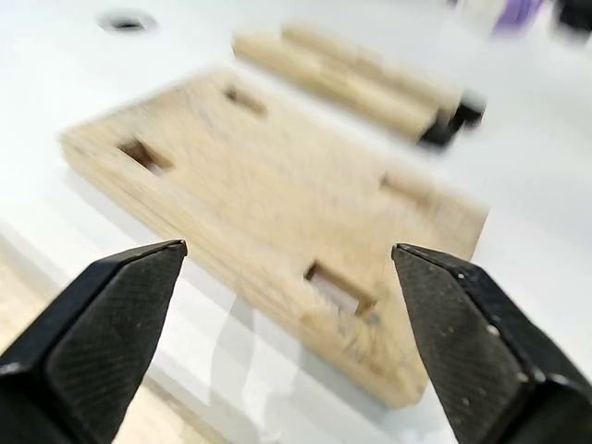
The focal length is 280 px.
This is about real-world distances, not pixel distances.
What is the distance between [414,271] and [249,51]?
285mm

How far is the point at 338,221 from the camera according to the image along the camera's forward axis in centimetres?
16.0

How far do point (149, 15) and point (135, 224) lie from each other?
293 millimetres

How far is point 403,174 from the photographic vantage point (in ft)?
0.644

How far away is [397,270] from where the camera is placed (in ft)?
0.316

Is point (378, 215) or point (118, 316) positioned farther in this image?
point (378, 215)

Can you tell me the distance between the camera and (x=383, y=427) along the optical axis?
126 millimetres

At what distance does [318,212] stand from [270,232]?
1.30 inches

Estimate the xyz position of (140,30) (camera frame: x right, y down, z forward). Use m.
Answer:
(-0.165, -0.219, 0.294)

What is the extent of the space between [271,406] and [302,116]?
19.5 centimetres

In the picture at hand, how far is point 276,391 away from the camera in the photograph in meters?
0.129

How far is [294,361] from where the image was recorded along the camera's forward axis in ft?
0.451

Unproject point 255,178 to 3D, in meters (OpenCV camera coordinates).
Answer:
(-0.025, -0.035, 0.169)

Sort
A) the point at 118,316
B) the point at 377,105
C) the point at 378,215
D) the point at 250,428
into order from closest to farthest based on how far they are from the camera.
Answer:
the point at 118,316 → the point at 250,428 → the point at 378,215 → the point at 377,105

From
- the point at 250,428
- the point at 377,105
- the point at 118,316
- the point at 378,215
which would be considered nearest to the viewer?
the point at 118,316

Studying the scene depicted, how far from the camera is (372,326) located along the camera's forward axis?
0.407 feet

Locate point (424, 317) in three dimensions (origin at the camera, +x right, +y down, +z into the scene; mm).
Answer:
(35, 22, 78)

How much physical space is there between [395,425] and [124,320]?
0.123 metres

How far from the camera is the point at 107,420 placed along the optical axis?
0.198 ft

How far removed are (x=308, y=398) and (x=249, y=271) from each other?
0.212ft

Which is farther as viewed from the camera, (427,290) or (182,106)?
(182,106)

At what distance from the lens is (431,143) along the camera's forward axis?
0.253 m

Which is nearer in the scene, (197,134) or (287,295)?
(287,295)
